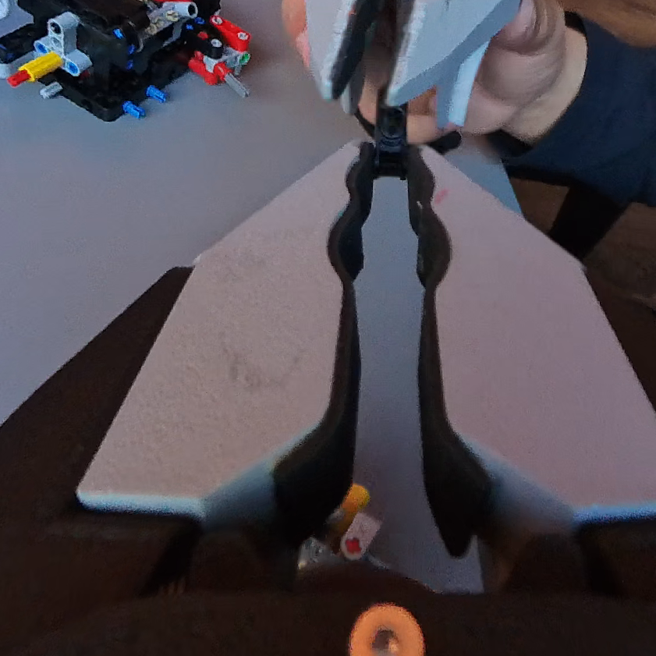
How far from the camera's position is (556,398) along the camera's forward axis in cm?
7.6

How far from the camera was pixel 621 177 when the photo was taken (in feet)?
1.188

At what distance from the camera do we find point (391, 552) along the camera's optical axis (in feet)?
0.737

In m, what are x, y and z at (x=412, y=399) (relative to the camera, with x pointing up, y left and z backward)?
(-0.025, -0.035, -0.256)

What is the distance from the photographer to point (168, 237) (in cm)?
26.2

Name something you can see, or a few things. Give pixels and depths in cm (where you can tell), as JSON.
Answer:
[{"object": "part-built black brick model", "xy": [107, 28], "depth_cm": 25.3}, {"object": "small black pin", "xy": [389, 131]}]

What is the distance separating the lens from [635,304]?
86 millimetres

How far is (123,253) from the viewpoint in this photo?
0.253m

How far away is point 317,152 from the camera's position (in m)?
0.314

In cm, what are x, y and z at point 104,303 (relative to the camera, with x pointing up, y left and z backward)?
(1.3, 7.9, -24.1)

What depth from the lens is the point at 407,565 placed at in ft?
0.737
